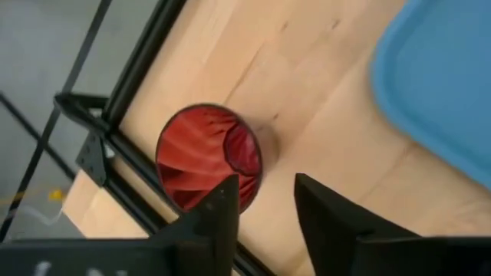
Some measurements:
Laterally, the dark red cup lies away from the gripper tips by 33 millimetres to the left.
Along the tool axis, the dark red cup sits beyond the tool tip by 177 millimetres.
